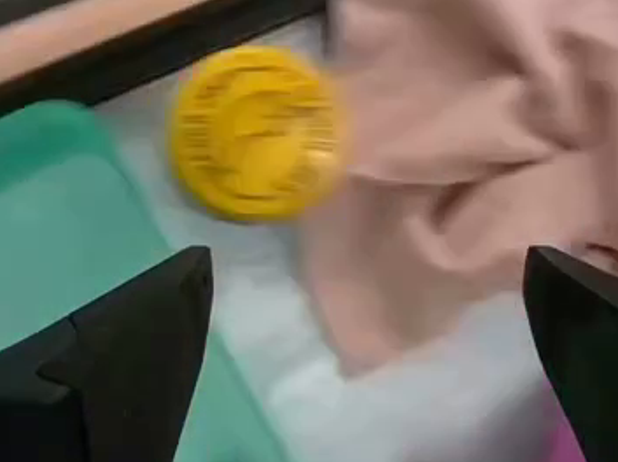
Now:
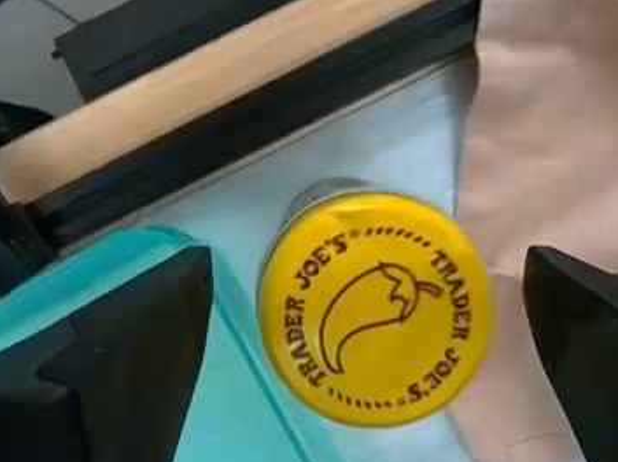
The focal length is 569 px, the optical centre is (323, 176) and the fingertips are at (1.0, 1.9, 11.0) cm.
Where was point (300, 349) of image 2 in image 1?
[197, 155]
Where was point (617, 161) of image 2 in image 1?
[442, 101]
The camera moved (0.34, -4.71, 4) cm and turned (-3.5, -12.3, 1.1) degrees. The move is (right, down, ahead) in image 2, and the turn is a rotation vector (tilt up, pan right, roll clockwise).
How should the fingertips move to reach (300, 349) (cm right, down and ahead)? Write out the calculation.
Same point in image 1: (197, 155)
Lens distortion: small
Without the rotation = (197, 155) rotated by (3.5, 12.3, -1.1) degrees = (320, 122)
Parallax in y = 122 - 349 = -227 px
Pixels from centre = 122 - 176 = -54 px
Depth = (focal length × move down - pixels from centre × move ahead) / parallax = (569 × (-4.71) - (-54) × 4) / (-227) = (-2679.99 - (-216)) / (-227) = -2463.99 / (-227) = 10.9 cm
Right of the camera = (x - centre x) × depth / focal length = (300 - 323) × 10.9 / 569 = -0.4 cm
Down from the camera = (y - centre y) × depth / focal length = (349 - 176) × 10.9 / 569 = 3.3 cm
Offset = (right, down, depth) - fingertips = (-0.4, 3.3, 10.9) - (1.0, 1.9, 11.0) = (-1.4, 1.4, -0.1) cm
Between the fingers? maybe
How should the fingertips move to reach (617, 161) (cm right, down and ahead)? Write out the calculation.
Same point in image 1: (442, 101)
Lens distortion: small
Without the rotation = (442, 101) rotated by (3.5, 12.3, -1.1) degrees = (578, 55)
Parallax in y = 55 - 161 = -106 px
Pixels from centre = 55 - 176 = -121 px
Depth = (focal length × move down - pixels from centre × move ahead) / parallax = (569 × (-4.71) - (-121) × 4) / (-106) = (-2679.99 - (-484)) / (-106) = -2195.99 / (-106) = 20.7 cm
Right of the camera = (x - centre x) × depth / focal length = (617 - 323) × 20.7 / 569 = 10.7 cm
Down from the camera = (y - centre y) × depth / focal length = (161 - 176) × 20.7 / 569 = -0.5 cm
Offset = (right, down, depth) - fingertips = (10.7, -0.5, 20.7) - (1.0, 1.9, 11.0) = (9.7, -2.4, 9.7) cm
Between the fingers? no
